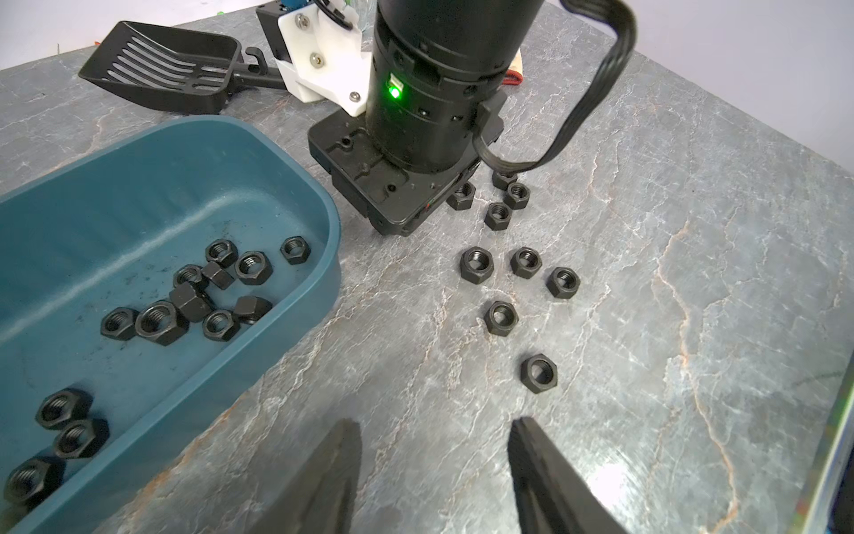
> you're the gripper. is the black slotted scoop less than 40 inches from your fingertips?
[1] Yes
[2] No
[1]
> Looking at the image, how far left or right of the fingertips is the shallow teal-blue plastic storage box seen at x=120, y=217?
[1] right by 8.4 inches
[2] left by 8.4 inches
[2]
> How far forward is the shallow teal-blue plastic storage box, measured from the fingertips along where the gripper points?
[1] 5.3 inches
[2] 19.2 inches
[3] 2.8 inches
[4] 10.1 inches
[1]
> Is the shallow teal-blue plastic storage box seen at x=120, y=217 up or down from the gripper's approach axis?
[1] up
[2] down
[1]
